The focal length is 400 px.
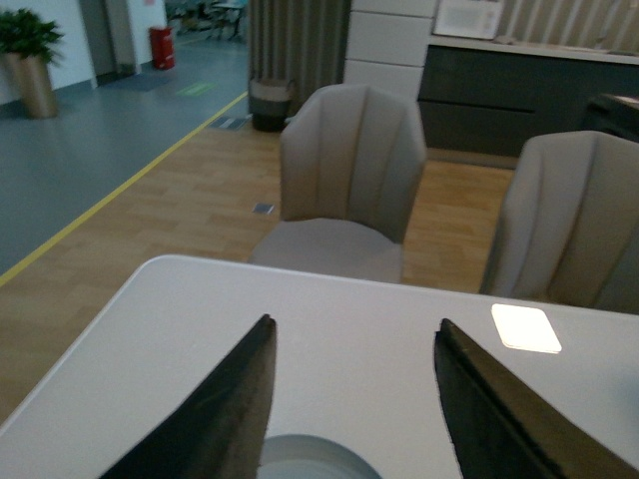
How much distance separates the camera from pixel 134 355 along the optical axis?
1.692 feet

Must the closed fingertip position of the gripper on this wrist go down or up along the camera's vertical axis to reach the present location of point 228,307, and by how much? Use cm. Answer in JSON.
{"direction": "down", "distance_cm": 7.5}

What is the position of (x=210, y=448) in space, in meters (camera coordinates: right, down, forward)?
(-0.018, 0.034, 0.066)

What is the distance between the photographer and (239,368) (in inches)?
3.07

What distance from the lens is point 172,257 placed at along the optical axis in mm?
706

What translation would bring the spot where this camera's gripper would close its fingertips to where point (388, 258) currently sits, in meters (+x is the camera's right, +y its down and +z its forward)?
(0.196, 0.020, 1.072)

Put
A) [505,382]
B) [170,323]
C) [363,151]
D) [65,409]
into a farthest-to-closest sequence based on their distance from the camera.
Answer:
[363,151], [170,323], [65,409], [505,382]

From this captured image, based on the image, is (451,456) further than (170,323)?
No

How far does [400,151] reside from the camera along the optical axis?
1079 mm

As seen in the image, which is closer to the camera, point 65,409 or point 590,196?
point 65,409

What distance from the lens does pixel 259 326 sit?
0.092 metres

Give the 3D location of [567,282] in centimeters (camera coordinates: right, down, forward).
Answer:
(68.3, 10.4, 108.6)

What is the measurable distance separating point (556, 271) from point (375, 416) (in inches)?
34.84

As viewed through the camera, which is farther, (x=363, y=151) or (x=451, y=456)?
(x=363, y=151)

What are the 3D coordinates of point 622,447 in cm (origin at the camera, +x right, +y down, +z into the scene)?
(34.4, 23.0, 44.9)

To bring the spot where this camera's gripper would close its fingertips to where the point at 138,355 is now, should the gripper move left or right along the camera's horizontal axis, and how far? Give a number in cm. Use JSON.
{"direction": "left", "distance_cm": 24.4}

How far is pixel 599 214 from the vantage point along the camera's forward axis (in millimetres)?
979

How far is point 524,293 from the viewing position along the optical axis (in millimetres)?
1100

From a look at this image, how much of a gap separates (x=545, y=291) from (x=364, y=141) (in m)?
0.666

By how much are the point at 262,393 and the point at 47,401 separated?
0.493 m

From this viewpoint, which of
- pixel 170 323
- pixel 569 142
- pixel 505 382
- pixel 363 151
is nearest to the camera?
pixel 505 382

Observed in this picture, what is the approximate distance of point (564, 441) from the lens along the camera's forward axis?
0.060 meters

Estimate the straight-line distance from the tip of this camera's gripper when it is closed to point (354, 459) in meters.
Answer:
0.350

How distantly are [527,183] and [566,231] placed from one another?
0.190 m

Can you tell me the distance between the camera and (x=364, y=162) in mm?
1147

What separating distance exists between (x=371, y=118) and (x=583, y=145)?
0.525 m

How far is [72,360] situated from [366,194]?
0.875 metres
